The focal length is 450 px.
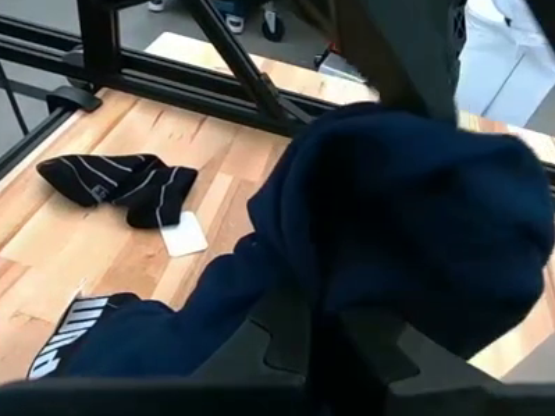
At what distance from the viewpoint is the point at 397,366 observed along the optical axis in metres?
0.062

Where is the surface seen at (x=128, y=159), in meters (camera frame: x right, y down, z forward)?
(-0.149, -0.049, 0.447)

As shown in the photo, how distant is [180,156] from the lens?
0.492 meters

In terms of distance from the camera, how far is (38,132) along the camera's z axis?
0.477m

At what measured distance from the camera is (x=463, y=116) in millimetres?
674

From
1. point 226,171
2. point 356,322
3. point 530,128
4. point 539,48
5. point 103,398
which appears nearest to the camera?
point 103,398

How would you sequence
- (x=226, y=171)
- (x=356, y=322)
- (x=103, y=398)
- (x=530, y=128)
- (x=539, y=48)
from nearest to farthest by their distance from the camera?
(x=103, y=398) → (x=356, y=322) → (x=226, y=171) → (x=539, y=48) → (x=530, y=128)

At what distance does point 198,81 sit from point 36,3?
2215mm

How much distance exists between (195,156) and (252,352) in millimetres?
449

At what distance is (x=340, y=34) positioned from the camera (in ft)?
0.331

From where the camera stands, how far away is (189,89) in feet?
1.878

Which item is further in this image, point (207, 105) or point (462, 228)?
point (207, 105)

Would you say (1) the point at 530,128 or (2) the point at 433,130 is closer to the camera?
(2) the point at 433,130

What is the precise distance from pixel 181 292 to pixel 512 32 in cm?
155.0

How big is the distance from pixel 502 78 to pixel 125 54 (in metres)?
1.472

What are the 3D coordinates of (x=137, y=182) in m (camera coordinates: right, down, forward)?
(-0.135, -0.024, 0.430)

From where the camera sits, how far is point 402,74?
0.082 meters

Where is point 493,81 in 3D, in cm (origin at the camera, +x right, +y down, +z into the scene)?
(78.5, -46.1, 164.3)

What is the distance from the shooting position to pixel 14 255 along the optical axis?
36.4cm

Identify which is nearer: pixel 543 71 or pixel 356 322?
pixel 356 322

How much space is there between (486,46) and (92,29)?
1445 mm

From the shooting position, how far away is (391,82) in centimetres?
8.8

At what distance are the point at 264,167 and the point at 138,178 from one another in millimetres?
140
